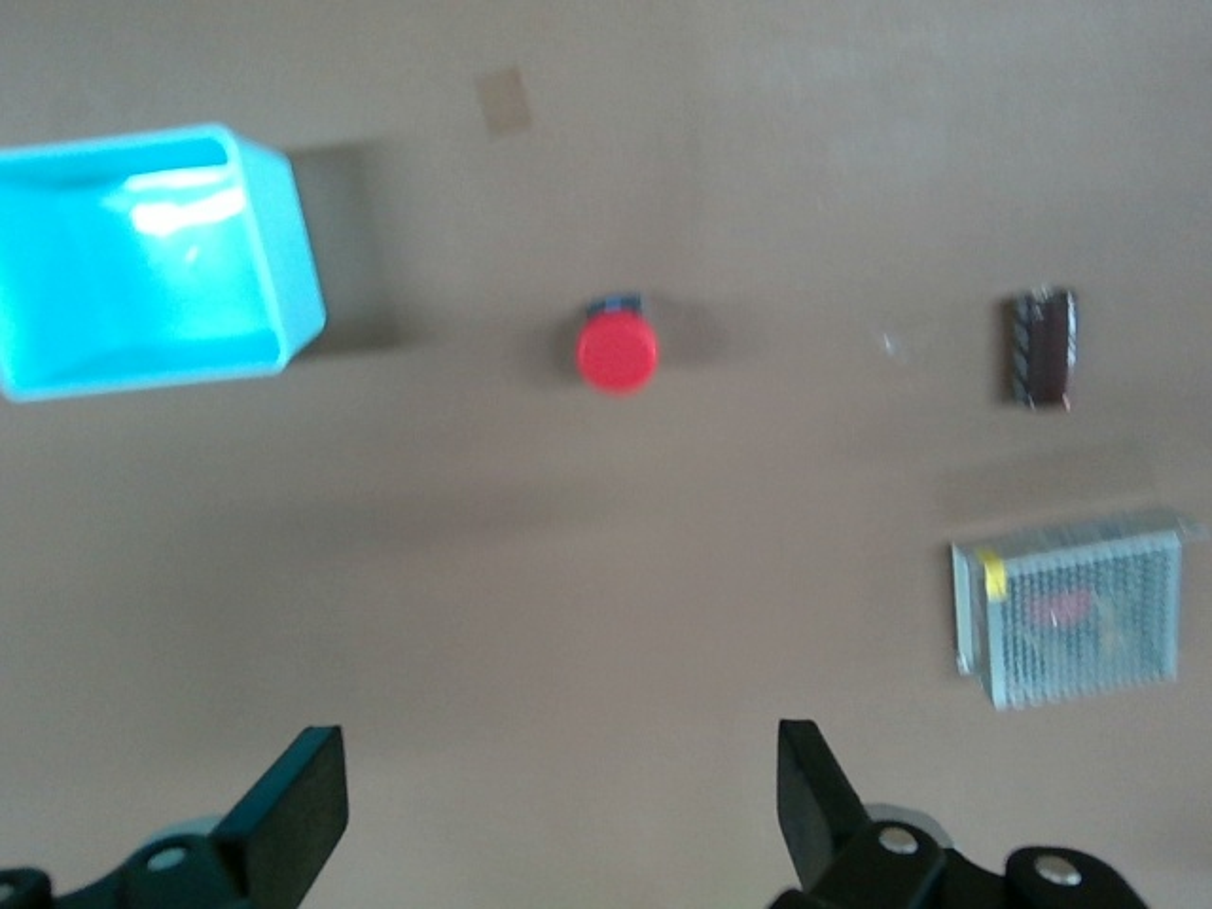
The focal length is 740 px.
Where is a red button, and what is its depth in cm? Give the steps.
Location: (616, 349)
Opposite edges: (576, 352), (658, 352)
Apparent span = 658 - 576 = 82 px
True span ≈ 3.8 cm
Distance from the camera = focal length * true span / apparent span = 740 * 3.8 / 82 = 34.3 cm
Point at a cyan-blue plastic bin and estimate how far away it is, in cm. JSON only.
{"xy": [158, 266], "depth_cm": 40.4}
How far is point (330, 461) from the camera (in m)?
0.44
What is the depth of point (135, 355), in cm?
40.4
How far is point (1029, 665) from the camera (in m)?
0.44
